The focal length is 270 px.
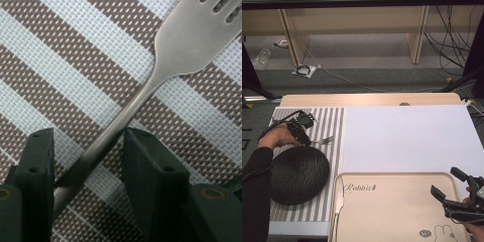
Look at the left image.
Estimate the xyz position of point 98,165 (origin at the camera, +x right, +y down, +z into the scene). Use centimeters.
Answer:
(-0.9, 1.8, 10.8)

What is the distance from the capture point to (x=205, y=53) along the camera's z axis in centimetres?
11.2

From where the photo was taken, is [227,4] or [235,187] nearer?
[235,187]

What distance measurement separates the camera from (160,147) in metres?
0.084

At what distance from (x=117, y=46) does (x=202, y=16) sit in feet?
0.109

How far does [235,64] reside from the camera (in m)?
0.114

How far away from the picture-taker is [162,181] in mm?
71

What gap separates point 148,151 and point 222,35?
0.060 meters

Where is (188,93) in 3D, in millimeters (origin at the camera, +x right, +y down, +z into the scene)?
(26, -11, 114)

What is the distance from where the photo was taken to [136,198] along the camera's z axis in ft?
0.276

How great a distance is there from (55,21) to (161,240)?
0.289 feet

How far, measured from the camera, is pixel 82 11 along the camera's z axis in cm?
10.9

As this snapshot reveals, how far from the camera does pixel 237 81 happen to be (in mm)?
114

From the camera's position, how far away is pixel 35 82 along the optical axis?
11.0 centimetres

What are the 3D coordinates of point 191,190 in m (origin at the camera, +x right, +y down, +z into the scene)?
(0.017, 0.017, 0.071)

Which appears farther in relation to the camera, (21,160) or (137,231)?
(137,231)

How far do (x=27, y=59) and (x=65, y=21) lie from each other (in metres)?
0.022

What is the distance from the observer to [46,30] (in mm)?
109

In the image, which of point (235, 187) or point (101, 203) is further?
point (101, 203)

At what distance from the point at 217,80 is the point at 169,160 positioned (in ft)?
0.168

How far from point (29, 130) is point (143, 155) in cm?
5.5
